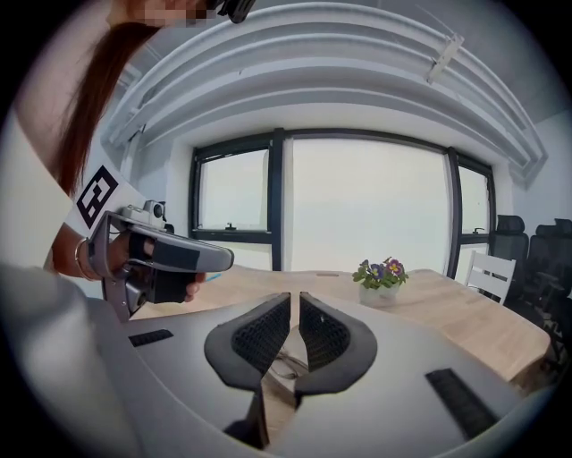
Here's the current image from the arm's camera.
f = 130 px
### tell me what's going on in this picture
it's a fisheye view from a gripper in a bright room, with a wooden table and potted flowers ahead and a person with long hair holding another gripper device on the left.

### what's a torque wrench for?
it's for tightening bolts or nuts to a specific torque.

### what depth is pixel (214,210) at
Approx. 120.1 centimetres

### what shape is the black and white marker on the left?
square

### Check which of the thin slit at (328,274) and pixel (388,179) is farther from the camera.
Pixel (388,179)

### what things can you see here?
i can see a wooden table, a potted plant with purple flowers, windows, some chairs, a person holding a gripper device, and dark gripper fingers up close.

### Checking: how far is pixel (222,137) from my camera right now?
Approx. 103.2 centimetres

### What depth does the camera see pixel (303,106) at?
Approx. 71.5 centimetres

